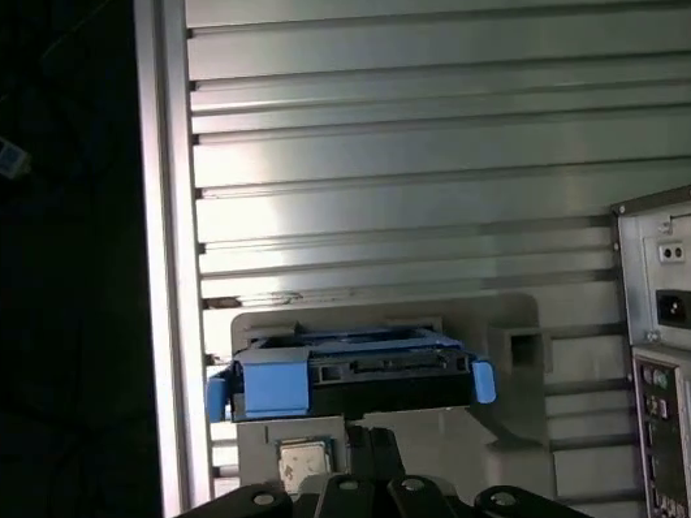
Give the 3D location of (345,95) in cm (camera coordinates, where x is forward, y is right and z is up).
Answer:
(37.6, 0.0, 12.0)

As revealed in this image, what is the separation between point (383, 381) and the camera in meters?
0.214

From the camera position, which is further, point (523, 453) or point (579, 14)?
point (579, 14)

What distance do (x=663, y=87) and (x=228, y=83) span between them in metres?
0.325

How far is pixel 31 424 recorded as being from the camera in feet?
3.794

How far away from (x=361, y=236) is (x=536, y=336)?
0.447 ft

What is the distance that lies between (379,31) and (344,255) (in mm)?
168

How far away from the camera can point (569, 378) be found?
37.4cm

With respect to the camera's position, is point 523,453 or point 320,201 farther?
point 320,201

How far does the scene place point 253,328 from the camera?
0.349m

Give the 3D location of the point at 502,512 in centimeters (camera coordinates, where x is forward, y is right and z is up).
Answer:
(10.4, 3.2, -5.1)

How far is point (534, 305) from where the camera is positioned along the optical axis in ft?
1.221

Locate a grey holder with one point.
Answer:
[497, 434]

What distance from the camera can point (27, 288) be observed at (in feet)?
3.810

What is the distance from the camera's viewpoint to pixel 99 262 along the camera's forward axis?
1.174m

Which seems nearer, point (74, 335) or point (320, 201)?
point (320, 201)

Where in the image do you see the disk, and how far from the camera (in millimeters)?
[354,375], 214 millimeters

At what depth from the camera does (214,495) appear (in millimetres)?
361

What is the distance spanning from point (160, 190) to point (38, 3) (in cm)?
116.6
